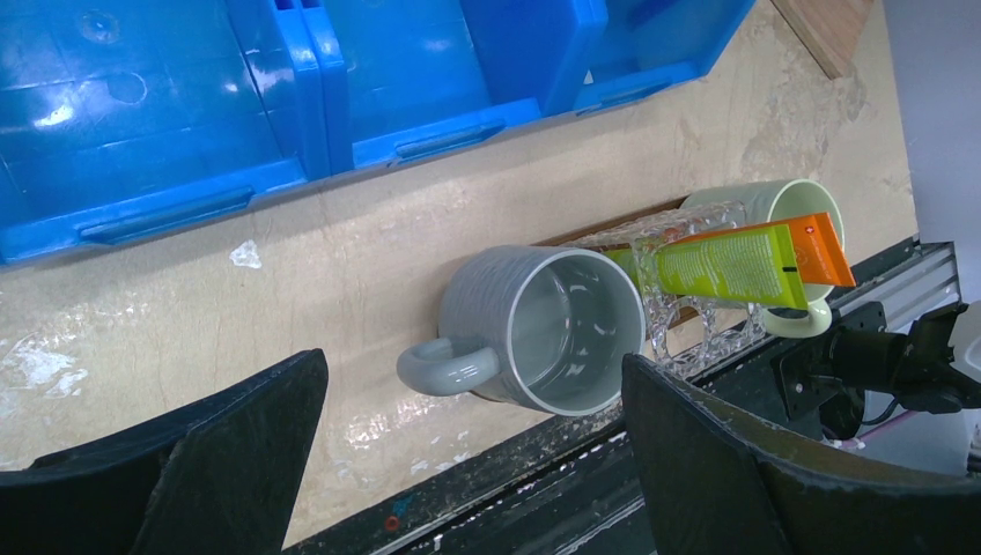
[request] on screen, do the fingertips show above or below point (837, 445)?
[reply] Above
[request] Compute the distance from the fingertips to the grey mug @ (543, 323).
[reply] Approximately 201 millimeters
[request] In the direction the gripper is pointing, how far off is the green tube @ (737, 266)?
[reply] Approximately 102 millimeters
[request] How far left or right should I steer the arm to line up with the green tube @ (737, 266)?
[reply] Right: 136 millimeters
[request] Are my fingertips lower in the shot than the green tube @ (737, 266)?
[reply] Yes
